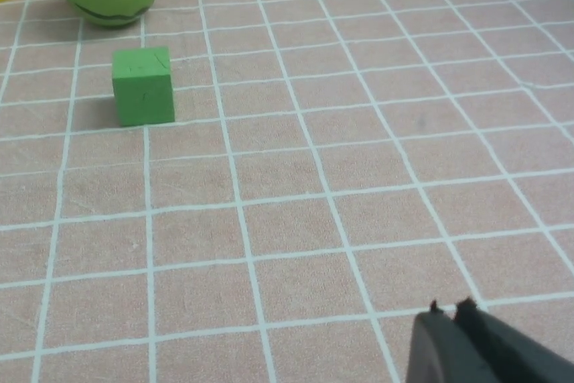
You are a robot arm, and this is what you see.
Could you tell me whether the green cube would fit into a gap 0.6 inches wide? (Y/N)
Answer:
N
